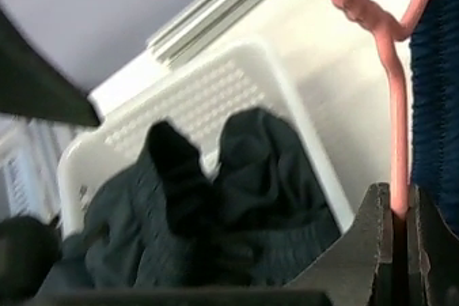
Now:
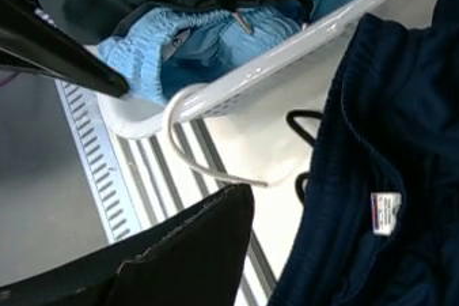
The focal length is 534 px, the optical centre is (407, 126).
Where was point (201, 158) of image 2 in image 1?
out of view
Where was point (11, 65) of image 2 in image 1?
moved
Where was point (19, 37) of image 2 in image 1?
moved
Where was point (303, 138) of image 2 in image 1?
out of view
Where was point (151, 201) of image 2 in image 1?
out of view
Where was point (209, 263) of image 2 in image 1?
on the gripper
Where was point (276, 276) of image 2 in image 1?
out of view
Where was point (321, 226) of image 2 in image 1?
out of view
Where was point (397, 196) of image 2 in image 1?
out of view
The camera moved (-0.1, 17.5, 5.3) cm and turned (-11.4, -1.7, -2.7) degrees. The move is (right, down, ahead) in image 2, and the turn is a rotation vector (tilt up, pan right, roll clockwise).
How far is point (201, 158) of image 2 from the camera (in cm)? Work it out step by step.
In image 1: out of view, so can't triangulate
Depth ≈ 49.7 cm
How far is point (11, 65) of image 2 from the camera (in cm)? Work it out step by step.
In image 1: it moved, so can't triangulate
Depth ≈ 19.1 cm
